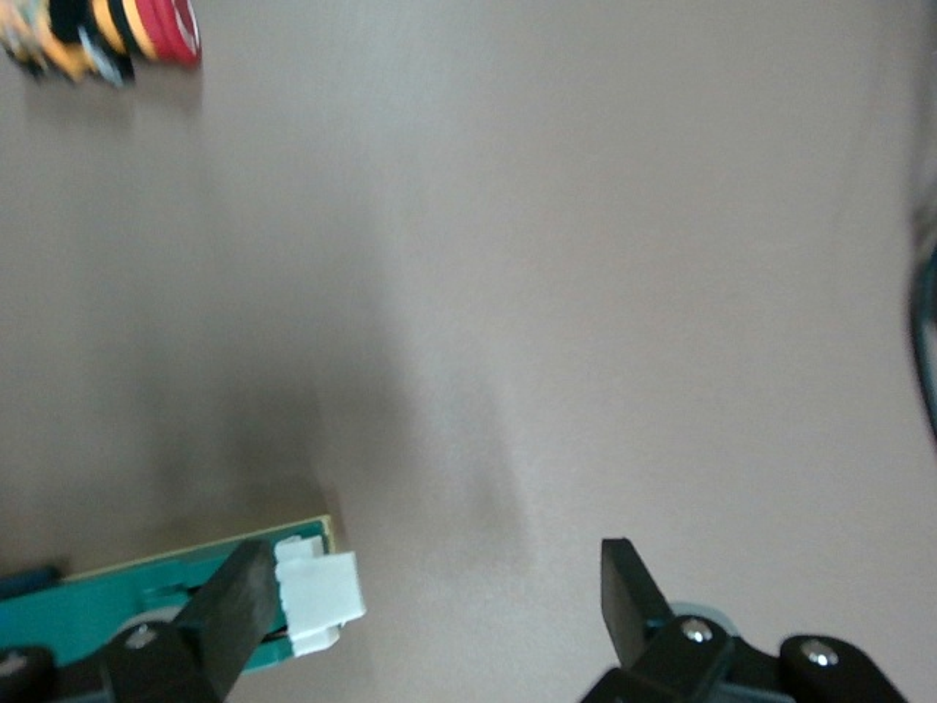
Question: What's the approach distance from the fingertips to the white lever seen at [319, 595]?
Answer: 0.034m

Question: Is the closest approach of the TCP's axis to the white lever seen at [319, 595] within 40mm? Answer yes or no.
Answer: no

